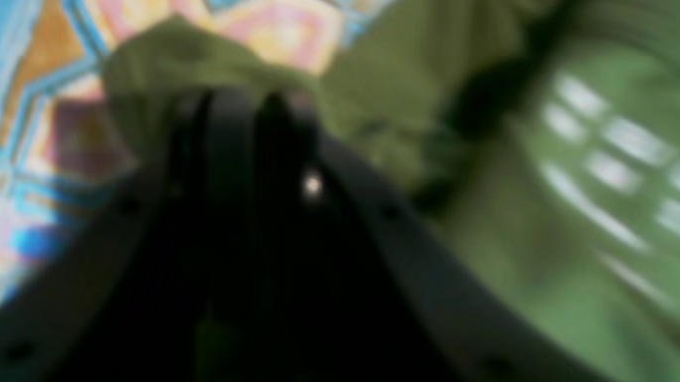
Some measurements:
what depth is the surface at (32, 184) at
I need it in millimeters.
135
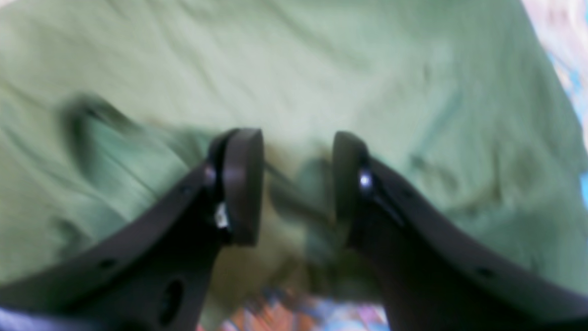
what depth is the surface at (209, 318) at
I need it in millimeters.
191
